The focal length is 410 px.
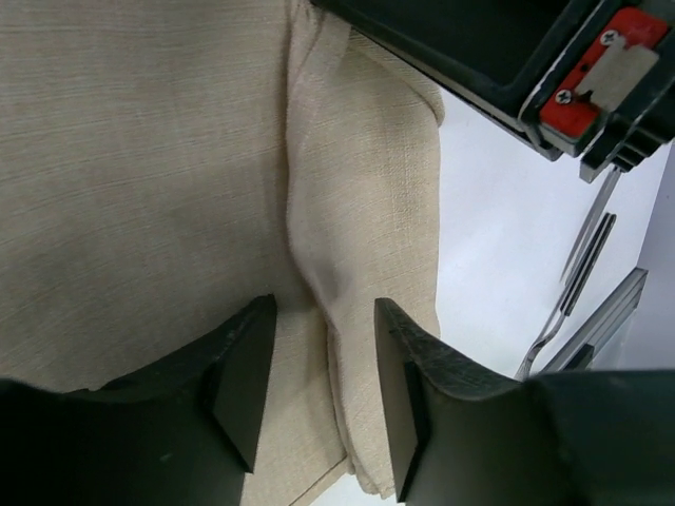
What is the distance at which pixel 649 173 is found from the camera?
0.475 meters

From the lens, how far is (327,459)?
0.661 ft

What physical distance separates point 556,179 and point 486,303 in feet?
0.350

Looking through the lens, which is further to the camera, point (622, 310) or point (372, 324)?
point (622, 310)

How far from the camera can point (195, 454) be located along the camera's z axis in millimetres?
71

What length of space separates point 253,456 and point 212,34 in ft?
0.388

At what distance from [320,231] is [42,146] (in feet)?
0.278

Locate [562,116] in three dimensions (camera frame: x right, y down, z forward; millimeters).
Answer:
(38, -24, 70)

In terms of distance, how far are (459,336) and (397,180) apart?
148mm

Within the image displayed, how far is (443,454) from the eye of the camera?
0.061 meters

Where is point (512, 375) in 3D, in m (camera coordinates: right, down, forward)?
(0.156, 0.106, 0.373)

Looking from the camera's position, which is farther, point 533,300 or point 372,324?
point 533,300

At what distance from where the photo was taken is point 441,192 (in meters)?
0.208

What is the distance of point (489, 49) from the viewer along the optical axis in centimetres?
8.4

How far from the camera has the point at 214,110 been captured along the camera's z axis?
11.9 cm

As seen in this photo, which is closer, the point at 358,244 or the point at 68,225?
the point at 68,225

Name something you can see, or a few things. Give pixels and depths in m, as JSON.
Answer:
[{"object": "fork", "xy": [570, 295], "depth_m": 0.393}]

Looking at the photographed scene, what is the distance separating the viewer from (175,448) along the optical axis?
2.48 inches
